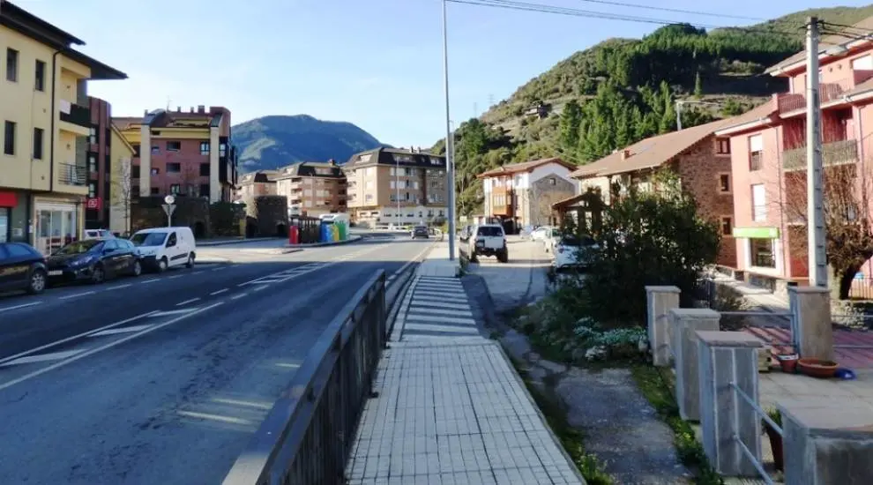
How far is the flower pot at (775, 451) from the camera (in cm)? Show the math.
Edges: (771, 428), (782, 470)
Physical span ≈ 32.4 cm
Span in the image = √((782 − 771)² + (470 − 428)²) = 43 px
Focal length ≈ 570 px
Depth = focal length × physical span ÷ span in the image = 570 × 32.4 ÷ 43 = 429.5 cm
